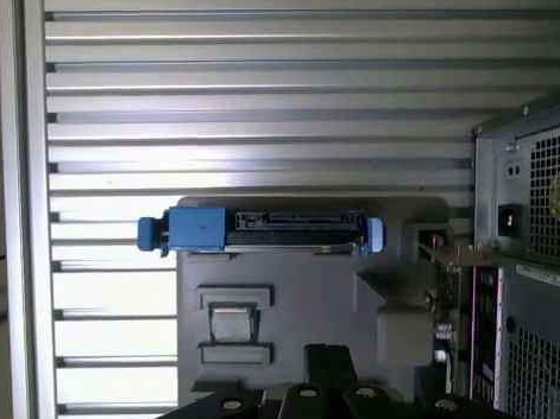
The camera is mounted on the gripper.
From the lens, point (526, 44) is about 14.6 in away.
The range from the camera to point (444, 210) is 14.6 in.
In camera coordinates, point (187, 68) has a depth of 14.8 in.
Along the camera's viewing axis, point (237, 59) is 14.8 in out.
